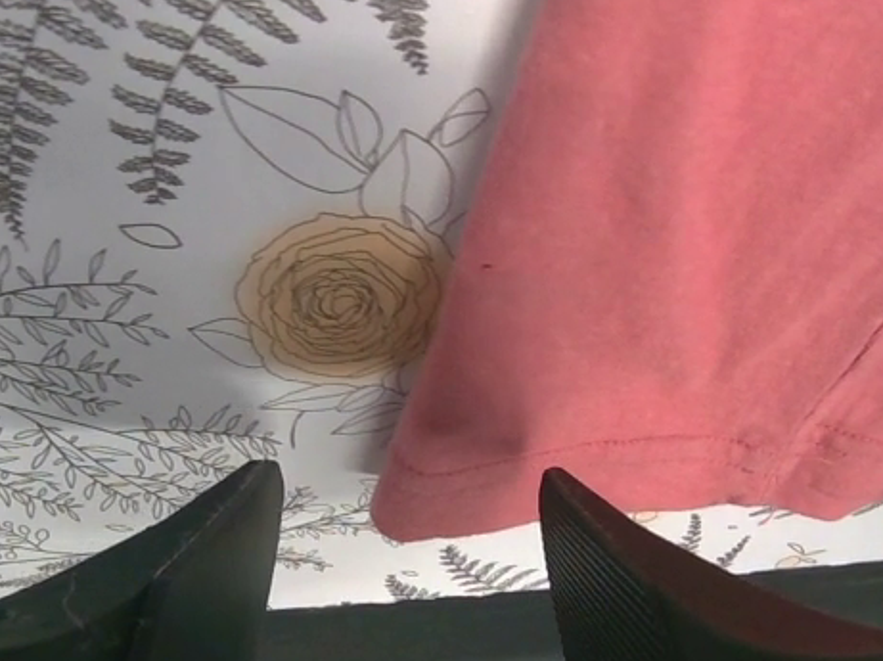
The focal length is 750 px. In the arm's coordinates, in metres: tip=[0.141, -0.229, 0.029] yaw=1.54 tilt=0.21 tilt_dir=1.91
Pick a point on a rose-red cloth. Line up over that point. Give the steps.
Rose-red cloth: pixel (746, 276)
Going straight down, the gripper lands at: (395, 443)
Gap right in the picture ≈ 0.068 m
Gap up in the picture ≈ 0.032 m
Picture right, in the arm's axes = (cos(yaw), sin(yaw)) = (cos(1.54), sin(1.54)) = (0.031, 1.000)
Picture up, in the arm's axes = (-sin(yaw), cos(yaw)) = (-1.000, 0.031)
Move = gap right · picture right + gap up · picture up = 0.068 · (0.031, 1.000) + 0.032 · (-1.000, 0.031) = (-0.030, 0.069) m
Target = tip + move = (0.141, -0.229) + (-0.030, 0.069) = (0.111, -0.160) m
Length of the move = √((-0.030)² + 0.069²) = 0.075 m
Lined up before the move (within 0.02 m)? 0.075 ≥ 0.02, so no
